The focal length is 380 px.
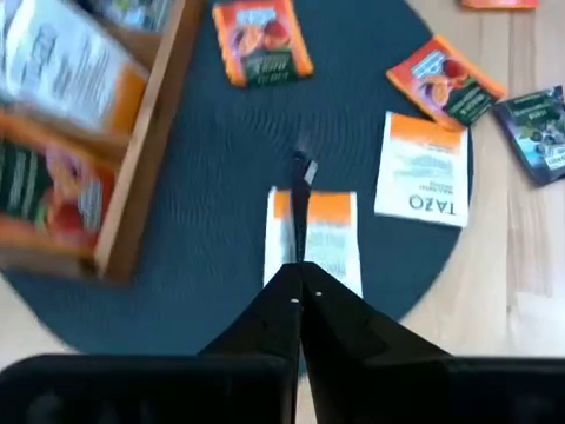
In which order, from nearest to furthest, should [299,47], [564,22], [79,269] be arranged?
[79,269] → [299,47] → [564,22]

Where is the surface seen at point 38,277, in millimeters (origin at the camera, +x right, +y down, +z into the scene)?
(-160, 43, 239)

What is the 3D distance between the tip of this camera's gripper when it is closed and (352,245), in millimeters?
163

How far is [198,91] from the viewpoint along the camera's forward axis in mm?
291

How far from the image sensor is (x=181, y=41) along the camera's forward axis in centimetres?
26.9

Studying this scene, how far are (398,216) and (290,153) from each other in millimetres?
91

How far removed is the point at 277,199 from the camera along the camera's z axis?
26.9cm

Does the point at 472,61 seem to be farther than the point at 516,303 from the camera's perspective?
Yes

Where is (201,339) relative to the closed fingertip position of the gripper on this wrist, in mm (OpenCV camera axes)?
(-57, 61, 130)

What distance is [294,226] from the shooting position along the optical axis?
0.863 ft

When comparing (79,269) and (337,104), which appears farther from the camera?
(337,104)

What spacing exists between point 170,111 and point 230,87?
53 millimetres

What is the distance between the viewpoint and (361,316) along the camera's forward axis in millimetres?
73

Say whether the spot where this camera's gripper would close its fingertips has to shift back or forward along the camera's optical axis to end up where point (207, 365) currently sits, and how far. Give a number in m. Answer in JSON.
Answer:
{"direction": "back", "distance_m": 0.076}

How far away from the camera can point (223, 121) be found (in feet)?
0.939

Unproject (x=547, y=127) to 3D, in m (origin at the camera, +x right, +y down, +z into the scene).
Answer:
(0.213, -0.068, 0.315)

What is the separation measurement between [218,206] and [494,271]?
0.669 ft

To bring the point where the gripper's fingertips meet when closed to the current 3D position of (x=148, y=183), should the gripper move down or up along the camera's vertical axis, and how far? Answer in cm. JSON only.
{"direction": "up", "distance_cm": 4.0}

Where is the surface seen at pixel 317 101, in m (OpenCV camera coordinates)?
(0.027, -0.086, 0.301)

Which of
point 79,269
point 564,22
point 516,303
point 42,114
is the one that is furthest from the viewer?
point 564,22

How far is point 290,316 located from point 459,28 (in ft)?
1.169

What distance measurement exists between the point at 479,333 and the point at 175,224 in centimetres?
22.2

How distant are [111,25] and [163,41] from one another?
0.120ft

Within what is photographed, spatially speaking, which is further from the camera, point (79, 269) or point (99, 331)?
point (99, 331)

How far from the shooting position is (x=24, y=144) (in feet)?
0.661

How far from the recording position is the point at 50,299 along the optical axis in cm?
23.6

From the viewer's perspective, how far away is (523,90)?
32.9cm
